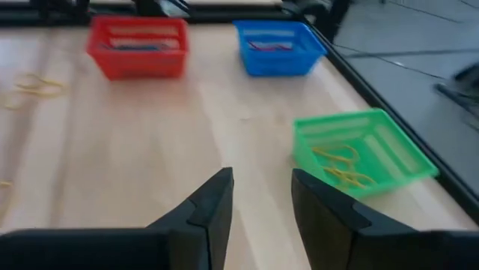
How far is the green basket @ x=393, y=161 from the end effector fingertips?
12 inches
How far should the hand move laterally to line up with the blue basket @ x=292, y=55?
Right: 3 inches
What is the two-direction offset between the gripper axis and the red basket @ x=117, y=31?
Left: 9 inches and up: 3 inches
If the gripper moves 22 inches in the direction it points, is it still short of the red basket @ x=117, y=31, or not? True or false?
False
What advance is still needed to bring the fingertips level with the blue basket @ x=292, y=55?
14 inches
